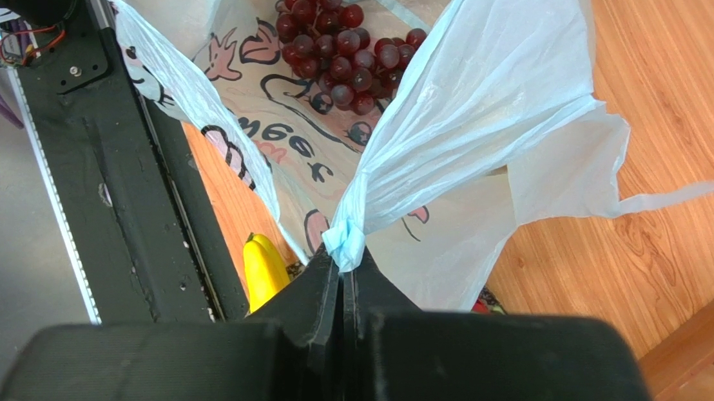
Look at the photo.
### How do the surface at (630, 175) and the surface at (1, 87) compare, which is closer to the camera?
Looks like the surface at (630, 175).

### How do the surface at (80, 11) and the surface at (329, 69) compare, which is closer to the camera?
Looks like the surface at (329, 69).

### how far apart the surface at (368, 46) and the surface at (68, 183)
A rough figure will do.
approx 0.35 m

